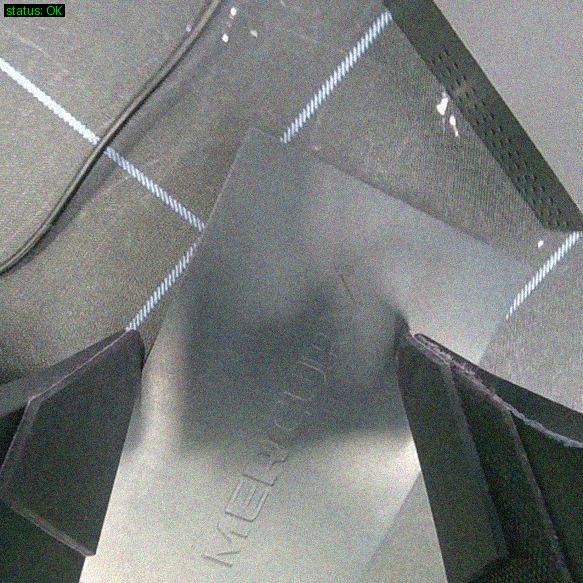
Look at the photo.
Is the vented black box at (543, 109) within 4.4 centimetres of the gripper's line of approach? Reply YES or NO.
NO
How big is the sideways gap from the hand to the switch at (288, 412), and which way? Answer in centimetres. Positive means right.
0.6
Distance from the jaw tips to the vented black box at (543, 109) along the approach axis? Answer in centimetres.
5.3
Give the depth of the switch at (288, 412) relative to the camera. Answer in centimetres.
15.2
